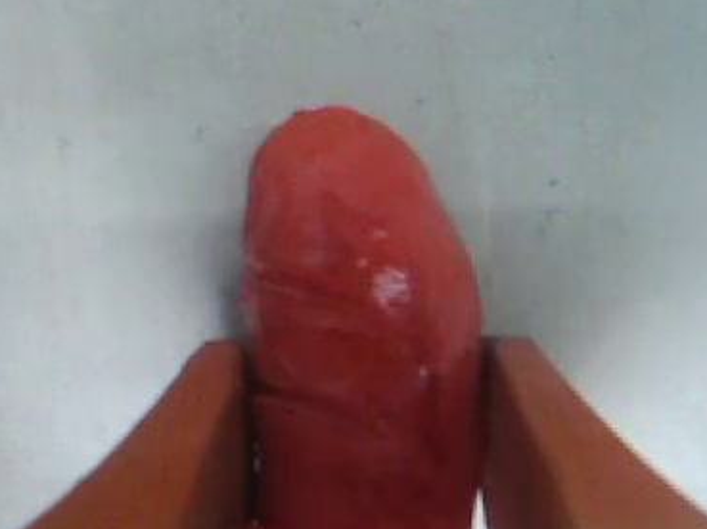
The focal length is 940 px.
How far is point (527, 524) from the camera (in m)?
0.077
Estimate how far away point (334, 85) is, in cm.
12.6
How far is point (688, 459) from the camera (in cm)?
12.9
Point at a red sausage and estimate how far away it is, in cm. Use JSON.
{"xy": [361, 282], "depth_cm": 10.5}
